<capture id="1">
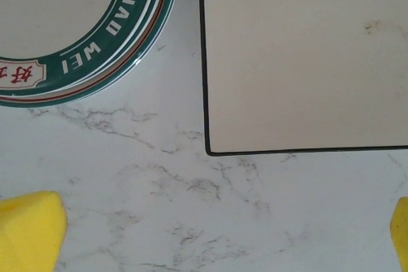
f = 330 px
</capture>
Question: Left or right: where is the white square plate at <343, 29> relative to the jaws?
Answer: right

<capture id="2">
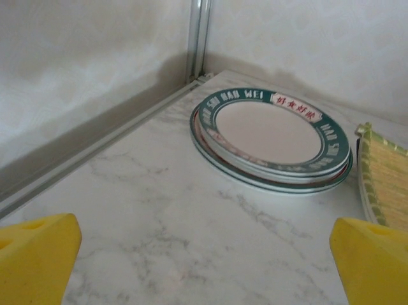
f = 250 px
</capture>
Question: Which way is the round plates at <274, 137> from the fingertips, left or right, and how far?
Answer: 8.3 cm to the right

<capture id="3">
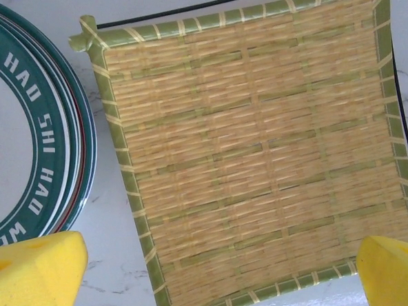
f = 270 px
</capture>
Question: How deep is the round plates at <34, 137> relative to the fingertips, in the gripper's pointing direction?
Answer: around 8.8 cm

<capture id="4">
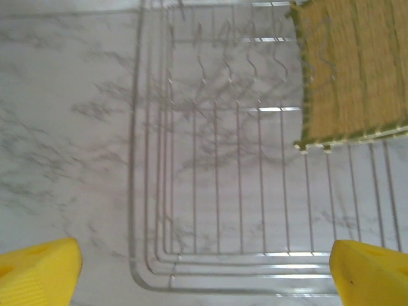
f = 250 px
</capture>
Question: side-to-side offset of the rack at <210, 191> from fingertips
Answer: 0.7 cm to the right

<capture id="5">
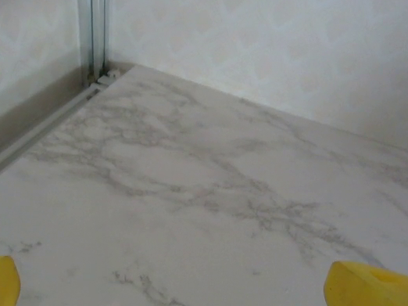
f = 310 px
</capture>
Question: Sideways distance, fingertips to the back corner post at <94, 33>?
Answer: 11.9 cm to the left

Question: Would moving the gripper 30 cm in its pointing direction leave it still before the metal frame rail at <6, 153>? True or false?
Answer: false

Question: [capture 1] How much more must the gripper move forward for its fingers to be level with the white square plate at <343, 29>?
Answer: around 17.6 cm

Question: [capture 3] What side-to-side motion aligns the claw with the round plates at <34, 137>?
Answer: 12.2 cm to the left

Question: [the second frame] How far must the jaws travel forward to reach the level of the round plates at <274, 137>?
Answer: around 21.0 cm

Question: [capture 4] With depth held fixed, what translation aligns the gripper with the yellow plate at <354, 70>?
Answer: 17.0 cm to the right, 4.1 cm up

